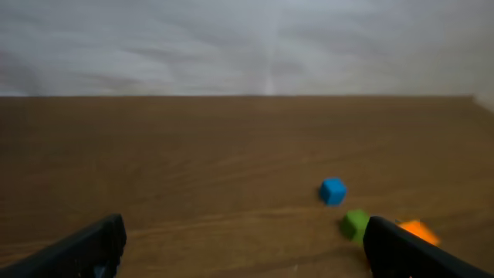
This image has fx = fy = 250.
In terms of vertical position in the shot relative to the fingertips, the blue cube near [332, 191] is further up.
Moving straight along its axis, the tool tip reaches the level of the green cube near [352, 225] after 164mm.
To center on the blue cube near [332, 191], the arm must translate right.
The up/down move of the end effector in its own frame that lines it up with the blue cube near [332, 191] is 150mm down.
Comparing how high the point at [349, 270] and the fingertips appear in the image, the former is lower.
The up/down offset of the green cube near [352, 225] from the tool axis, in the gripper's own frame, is 160mm down.
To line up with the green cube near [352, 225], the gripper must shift right.
